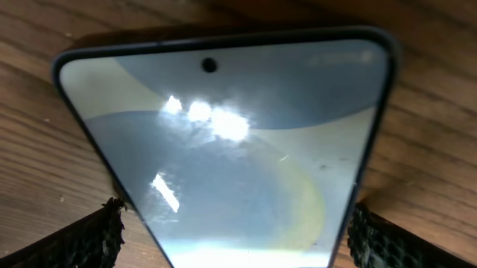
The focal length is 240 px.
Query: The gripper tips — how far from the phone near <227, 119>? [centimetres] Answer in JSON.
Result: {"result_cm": 5.0}
